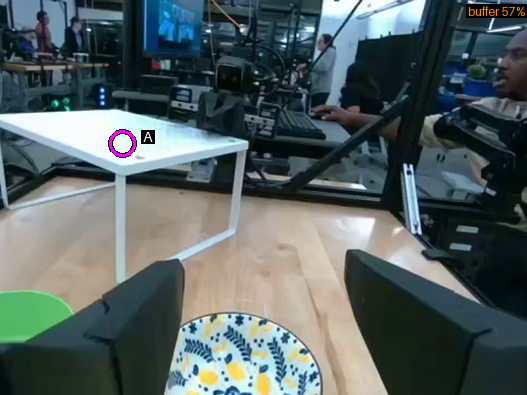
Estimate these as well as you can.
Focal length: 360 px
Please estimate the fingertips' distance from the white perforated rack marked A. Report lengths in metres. 0.375
